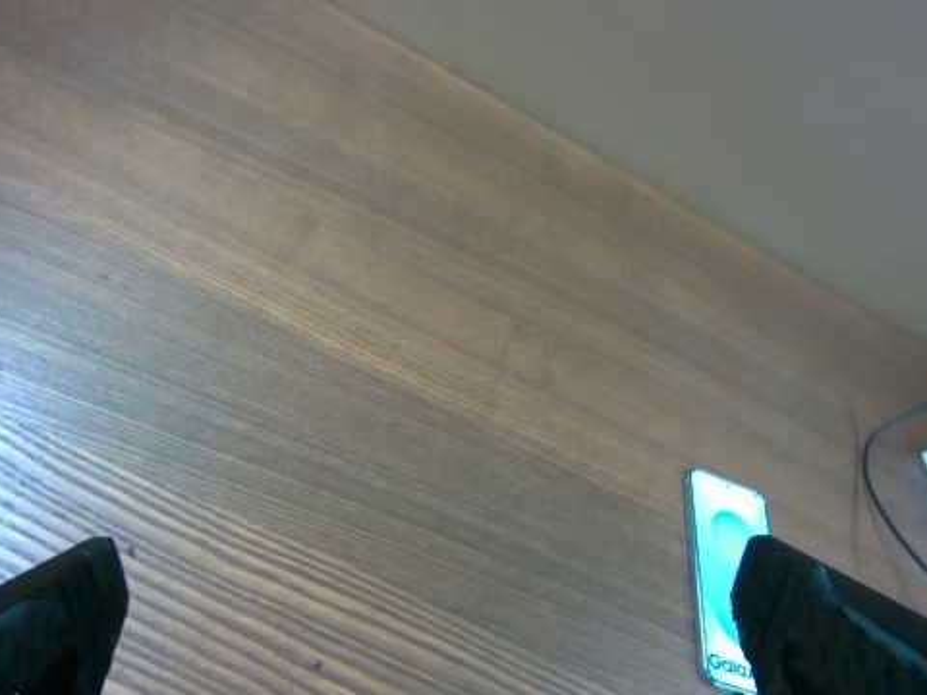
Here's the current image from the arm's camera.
Relative to the jaws, the side-to-side position of the phone is 21.2 centimeters to the right.
The approach-axis offset between the TCP and the phone is 28.4 centimeters.
